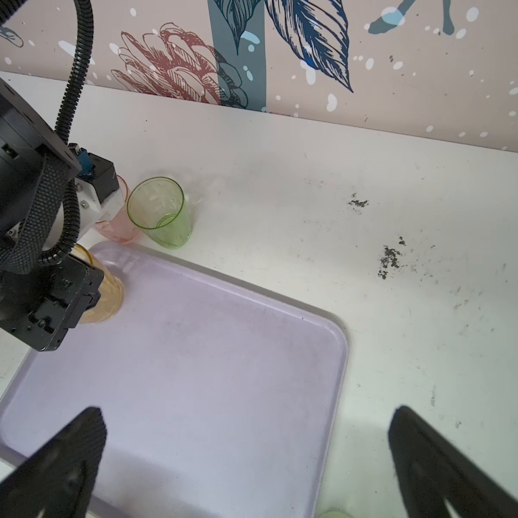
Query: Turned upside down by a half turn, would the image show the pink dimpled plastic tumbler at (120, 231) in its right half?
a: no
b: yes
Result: b
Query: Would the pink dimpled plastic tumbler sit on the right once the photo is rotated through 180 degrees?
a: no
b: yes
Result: b
